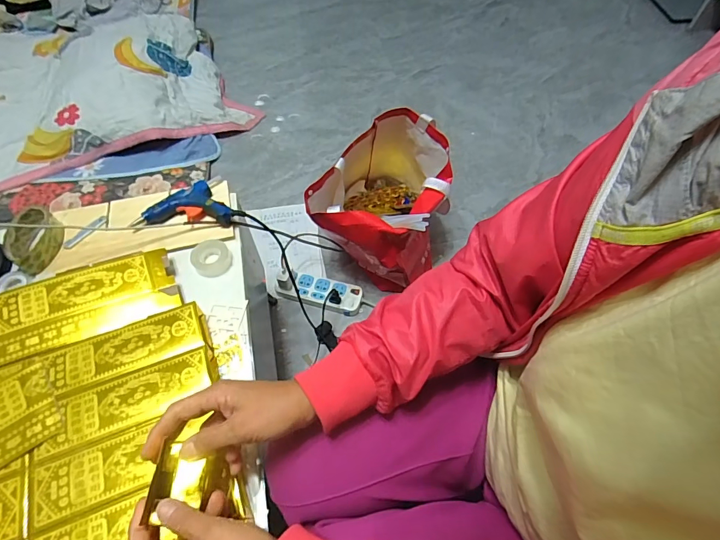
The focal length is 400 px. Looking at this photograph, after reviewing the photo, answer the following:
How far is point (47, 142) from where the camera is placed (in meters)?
1.070

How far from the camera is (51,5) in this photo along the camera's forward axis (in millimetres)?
1467

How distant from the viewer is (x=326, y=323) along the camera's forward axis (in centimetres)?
91.4

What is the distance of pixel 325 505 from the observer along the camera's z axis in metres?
0.394

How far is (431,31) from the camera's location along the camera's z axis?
1.629 metres

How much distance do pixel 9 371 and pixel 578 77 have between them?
1861 millimetres

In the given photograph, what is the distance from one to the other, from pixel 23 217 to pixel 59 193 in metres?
0.559

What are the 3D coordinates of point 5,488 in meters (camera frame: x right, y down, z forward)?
(-0.356, 0.219, 0.404)

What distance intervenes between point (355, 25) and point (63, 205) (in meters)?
1.240

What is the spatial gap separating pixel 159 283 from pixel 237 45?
1.273m

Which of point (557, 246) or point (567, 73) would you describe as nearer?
point (557, 246)

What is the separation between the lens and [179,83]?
1.223 metres

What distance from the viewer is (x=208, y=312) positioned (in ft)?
1.806

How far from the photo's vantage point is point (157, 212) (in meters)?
0.609

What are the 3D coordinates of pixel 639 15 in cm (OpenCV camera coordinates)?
(124.8, -113.4, 179.6)

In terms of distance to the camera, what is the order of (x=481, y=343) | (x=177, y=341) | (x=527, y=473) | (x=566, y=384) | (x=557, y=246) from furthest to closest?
1. (x=177, y=341)
2. (x=481, y=343)
3. (x=527, y=473)
4. (x=557, y=246)
5. (x=566, y=384)

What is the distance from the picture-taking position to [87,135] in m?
1.081

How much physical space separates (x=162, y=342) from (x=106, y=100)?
92.6cm

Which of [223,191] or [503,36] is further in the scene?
[503,36]

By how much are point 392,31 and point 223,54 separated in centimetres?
67.3

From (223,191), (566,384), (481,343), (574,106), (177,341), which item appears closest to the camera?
(566,384)

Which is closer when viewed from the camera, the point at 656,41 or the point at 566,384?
the point at 566,384

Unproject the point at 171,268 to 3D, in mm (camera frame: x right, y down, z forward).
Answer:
(-269, -2, 574)
